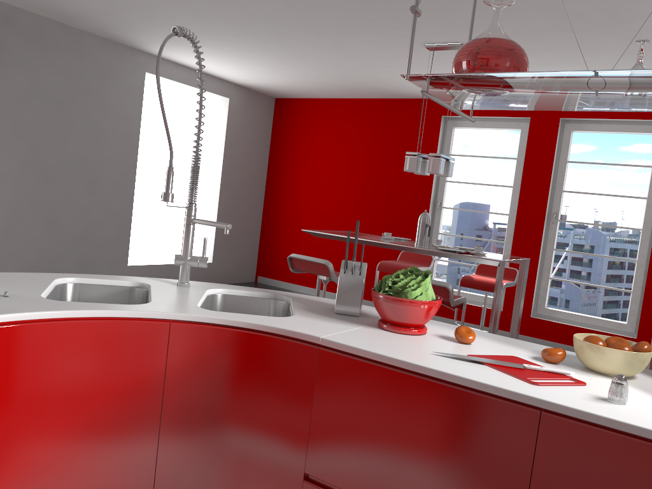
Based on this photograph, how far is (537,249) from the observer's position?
5.97 m

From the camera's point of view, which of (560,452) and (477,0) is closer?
(560,452)

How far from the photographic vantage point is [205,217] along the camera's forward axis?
7.36 metres

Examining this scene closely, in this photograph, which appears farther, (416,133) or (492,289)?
(416,133)

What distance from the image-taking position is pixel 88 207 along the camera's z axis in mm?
5705

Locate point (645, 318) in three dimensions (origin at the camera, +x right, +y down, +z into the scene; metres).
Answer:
(3.07, 0.71, 5.42)

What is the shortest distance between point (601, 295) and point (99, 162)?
5279mm

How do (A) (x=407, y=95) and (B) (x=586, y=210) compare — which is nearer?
(B) (x=586, y=210)

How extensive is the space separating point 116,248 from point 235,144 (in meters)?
2.15

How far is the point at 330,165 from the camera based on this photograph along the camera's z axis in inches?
291

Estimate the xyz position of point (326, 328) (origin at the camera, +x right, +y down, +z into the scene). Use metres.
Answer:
(0.00, 0.25, 1.71)

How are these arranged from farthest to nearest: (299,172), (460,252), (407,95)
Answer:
(299,172)
(407,95)
(460,252)

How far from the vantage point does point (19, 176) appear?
5.08m

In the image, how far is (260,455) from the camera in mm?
1678

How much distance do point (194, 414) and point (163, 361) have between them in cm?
19

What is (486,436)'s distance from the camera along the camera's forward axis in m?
1.33

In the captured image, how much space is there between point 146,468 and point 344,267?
89 centimetres

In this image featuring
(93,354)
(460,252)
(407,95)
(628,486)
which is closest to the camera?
(628,486)

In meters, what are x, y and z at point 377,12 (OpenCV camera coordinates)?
(0.36, -1.61, 3.92)

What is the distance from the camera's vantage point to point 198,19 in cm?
459

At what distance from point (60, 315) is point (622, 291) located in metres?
5.53

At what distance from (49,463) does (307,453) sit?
0.72m

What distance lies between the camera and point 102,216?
586 cm
